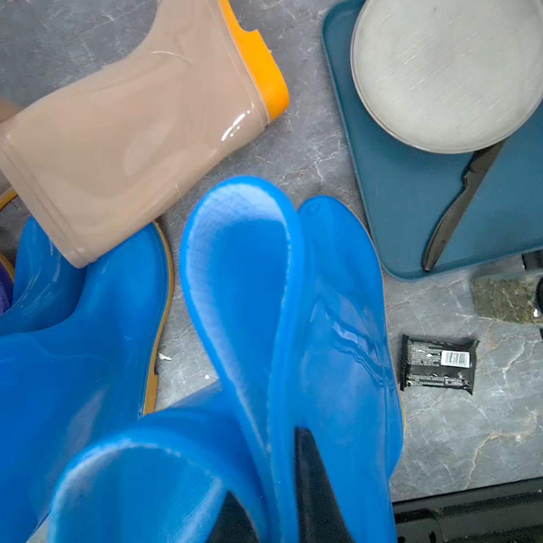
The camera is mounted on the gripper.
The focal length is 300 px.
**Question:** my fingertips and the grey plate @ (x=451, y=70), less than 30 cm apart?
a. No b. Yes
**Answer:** a

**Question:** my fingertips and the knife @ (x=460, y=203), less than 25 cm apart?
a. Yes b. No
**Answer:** b

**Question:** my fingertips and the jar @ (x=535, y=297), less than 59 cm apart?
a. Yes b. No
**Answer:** a

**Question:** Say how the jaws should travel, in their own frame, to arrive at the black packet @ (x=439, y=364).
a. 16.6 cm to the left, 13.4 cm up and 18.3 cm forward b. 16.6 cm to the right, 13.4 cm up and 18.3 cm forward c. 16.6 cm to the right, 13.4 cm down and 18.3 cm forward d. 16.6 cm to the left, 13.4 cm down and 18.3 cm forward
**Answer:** c

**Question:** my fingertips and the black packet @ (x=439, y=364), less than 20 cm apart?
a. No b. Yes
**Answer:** a

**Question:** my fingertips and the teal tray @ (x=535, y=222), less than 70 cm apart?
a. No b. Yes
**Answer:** b

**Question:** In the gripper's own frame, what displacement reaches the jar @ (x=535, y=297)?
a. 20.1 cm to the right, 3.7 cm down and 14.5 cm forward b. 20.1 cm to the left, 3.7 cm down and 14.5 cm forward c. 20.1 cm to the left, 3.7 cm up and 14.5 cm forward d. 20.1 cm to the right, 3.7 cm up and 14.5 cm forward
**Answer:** a

